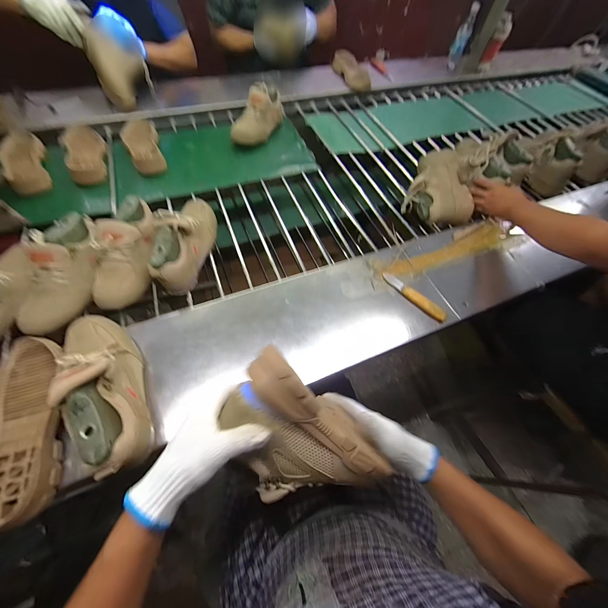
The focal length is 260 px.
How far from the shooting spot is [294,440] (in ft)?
1.083

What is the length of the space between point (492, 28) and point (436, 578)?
5.805ft

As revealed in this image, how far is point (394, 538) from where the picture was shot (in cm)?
38.2

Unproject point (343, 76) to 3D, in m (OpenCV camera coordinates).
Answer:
(0.170, -0.983, 1.110)

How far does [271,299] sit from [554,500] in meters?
1.436

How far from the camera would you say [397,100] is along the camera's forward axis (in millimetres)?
1127

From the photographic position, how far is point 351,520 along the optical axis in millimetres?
403

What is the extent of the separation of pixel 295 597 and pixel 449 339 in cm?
171.5

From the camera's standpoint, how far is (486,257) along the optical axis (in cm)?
74.4

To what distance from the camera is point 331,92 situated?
1.070 meters

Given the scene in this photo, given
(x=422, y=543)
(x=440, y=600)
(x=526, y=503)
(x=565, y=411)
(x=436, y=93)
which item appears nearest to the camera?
(x=440, y=600)

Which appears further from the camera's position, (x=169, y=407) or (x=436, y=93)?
(x=436, y=93)

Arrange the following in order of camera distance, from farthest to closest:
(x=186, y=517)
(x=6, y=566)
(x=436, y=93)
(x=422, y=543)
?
(x=436, y=93), (x=186, y=517), (x=6, y=566), (x=422, y=543)

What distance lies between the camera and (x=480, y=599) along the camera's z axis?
0.227 metres

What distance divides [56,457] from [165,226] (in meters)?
0.428

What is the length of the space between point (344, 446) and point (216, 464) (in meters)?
0.159

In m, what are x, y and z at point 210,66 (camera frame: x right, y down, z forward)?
(-0.466, -1.184, 1.278)

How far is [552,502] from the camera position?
103.7 centimetres

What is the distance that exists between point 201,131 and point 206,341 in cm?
83.0

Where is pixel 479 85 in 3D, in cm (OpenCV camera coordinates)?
(83.1, -103.4, 121.3)

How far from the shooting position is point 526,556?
0.338 m

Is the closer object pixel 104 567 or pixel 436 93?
pixel 104 567
